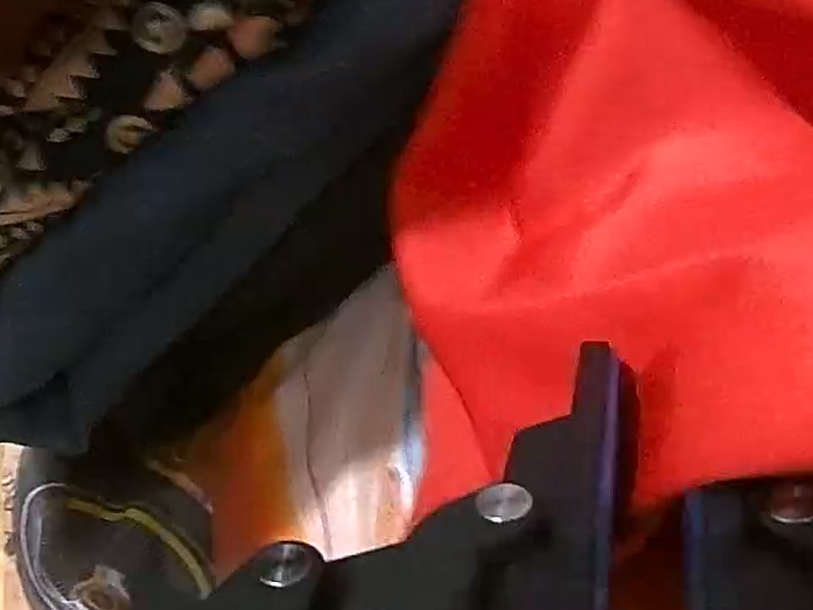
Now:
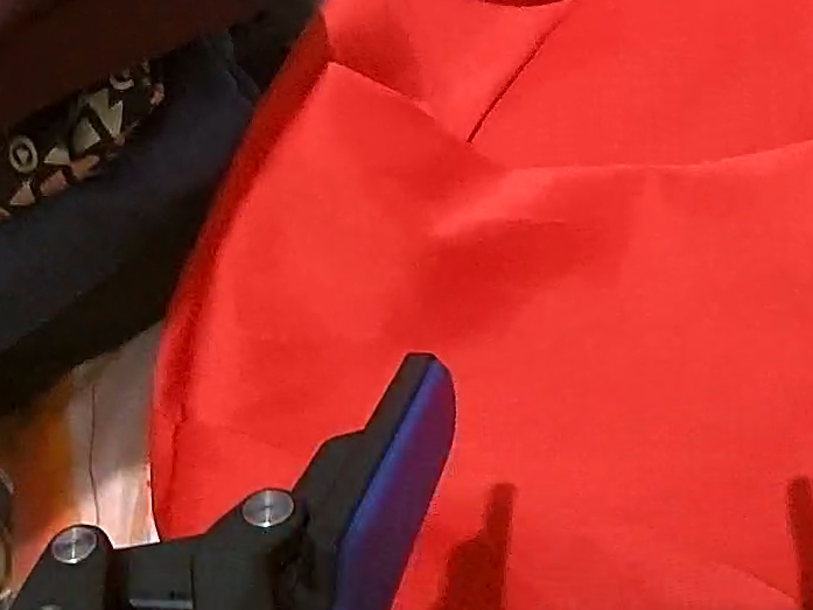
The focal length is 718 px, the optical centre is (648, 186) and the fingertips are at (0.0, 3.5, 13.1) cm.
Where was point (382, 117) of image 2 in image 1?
out of view
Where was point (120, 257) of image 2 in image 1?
[329, 160]
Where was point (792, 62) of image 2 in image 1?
out of view
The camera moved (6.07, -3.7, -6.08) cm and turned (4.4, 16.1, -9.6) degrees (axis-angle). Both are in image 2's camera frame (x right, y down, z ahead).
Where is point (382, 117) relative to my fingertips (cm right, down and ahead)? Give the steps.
Match in image 1: out of view, so can't triangulate
Depth: about 23.1 cm
Right of the camera: about -9.0 cm
Down from the camera: about -2.4 cm
From the fingertips = (right, down, depth) - fingertips = (-9.0, -2.4, 23.1) - (0.0, 3.5, 13.1) = (-9.0, -5.9, 10.0) cm
Between the fingers? no
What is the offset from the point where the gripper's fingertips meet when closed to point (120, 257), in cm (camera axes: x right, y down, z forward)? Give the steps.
Match in image 1: (329, 160)
Lens distortion: too large to triangulate
Depth: about 21.0 cm
Right of the camera: about -19.3 cm
Down from the camera: about 2.6 cm
From the fingertips = (right, down, depth) - fingertips = (-19.3, 2.6, 21.0) - (0.0, 3.5, 13.1) = (-19.3, -0.9, 7.9) cm
Between the fingers? no
